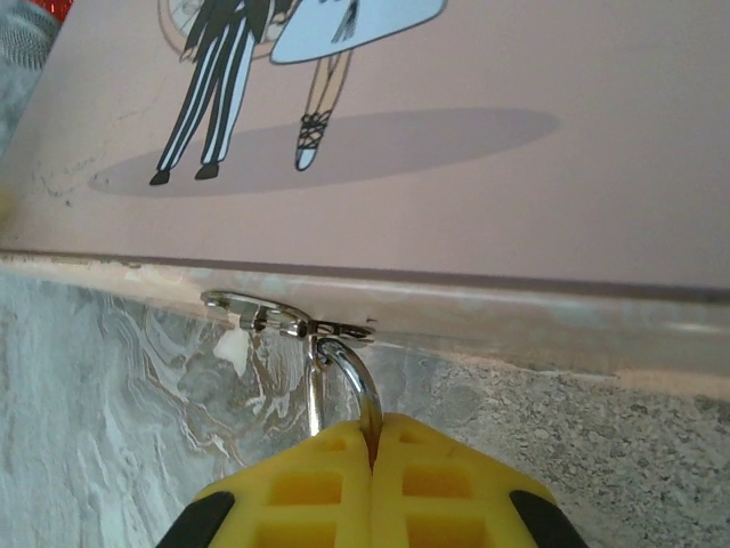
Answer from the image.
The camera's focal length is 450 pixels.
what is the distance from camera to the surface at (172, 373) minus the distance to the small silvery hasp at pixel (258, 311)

~12.3 cm

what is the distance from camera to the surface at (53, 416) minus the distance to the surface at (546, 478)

~12.0 cm

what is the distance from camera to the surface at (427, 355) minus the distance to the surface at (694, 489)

~4.2 cm

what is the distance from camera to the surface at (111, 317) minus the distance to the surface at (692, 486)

~13.6 cm

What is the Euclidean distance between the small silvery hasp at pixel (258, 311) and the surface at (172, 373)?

~14.6 cm

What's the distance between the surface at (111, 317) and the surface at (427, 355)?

~18.1 cm

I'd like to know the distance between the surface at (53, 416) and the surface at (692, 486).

~27.5 cm

